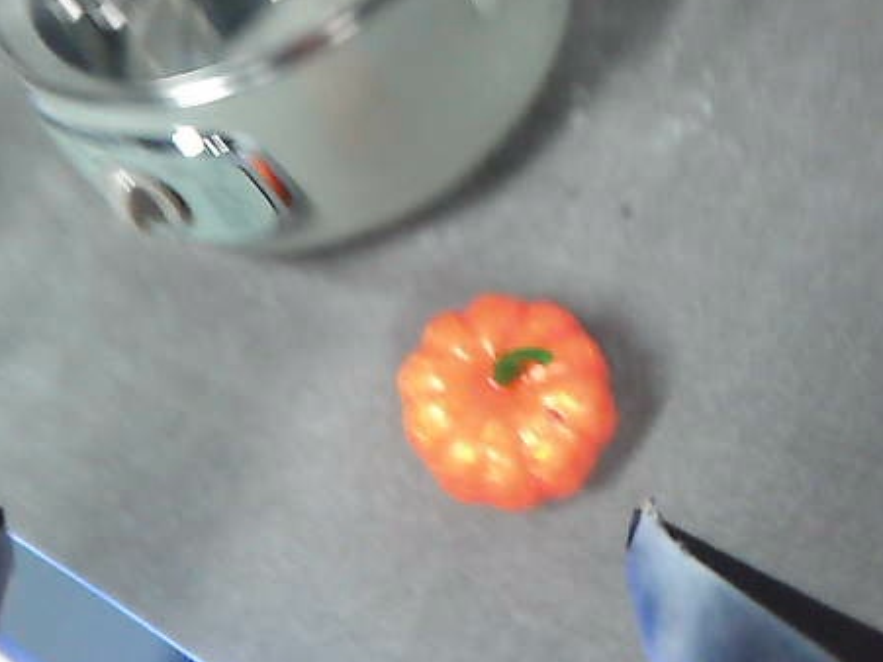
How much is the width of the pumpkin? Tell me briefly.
The pumpkin is approximately 77 mm in width.
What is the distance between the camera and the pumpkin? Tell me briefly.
Along the camera's viewing axis, the pumpkin is 316 mm out.
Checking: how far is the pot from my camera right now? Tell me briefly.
In camera coordinates, the pot has a depth of 320 mm.
